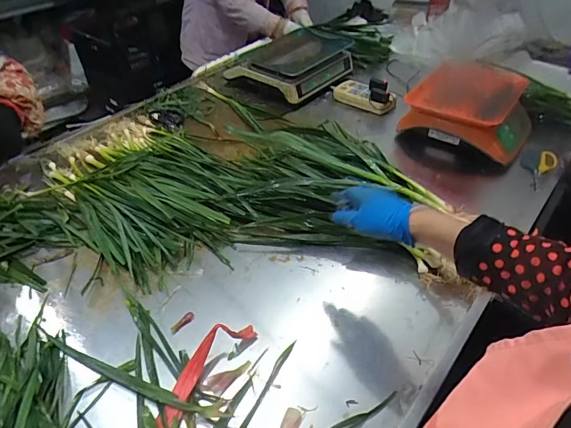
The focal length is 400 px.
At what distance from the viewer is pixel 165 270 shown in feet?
2.493

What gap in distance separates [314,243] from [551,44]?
1.614 metres

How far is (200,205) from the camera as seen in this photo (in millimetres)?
842

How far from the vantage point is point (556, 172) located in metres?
0.989

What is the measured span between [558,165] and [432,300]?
59.0cm

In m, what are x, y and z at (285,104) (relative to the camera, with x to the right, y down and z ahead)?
(0.001, -0.324, 1.179)

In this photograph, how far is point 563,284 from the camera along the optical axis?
1.383 feet

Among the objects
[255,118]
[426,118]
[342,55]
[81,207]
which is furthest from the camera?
[342,55]

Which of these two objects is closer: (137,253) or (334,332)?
(334,332)

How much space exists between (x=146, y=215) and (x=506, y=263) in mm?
661

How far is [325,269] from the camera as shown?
2.524 ft

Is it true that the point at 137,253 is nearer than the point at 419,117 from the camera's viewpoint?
Yes

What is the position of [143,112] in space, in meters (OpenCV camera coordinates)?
(-0.418, -0.300, 1.177)

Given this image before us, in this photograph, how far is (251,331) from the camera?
65.0cm

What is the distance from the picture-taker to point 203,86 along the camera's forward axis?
1.310m

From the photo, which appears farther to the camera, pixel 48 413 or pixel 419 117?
pixel 419 117

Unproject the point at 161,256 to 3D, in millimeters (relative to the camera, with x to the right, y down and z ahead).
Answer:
(-238, 82, 767)

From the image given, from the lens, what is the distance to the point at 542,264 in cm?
43.3

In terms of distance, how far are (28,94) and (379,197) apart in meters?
0.931

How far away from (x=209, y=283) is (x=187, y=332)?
10.3 cm

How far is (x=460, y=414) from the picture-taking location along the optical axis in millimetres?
301

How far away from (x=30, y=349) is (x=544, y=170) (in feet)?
3.797

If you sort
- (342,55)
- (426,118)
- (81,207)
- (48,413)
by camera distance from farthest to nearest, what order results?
(342,55) → (426,118) → (81,207) → (48,413)
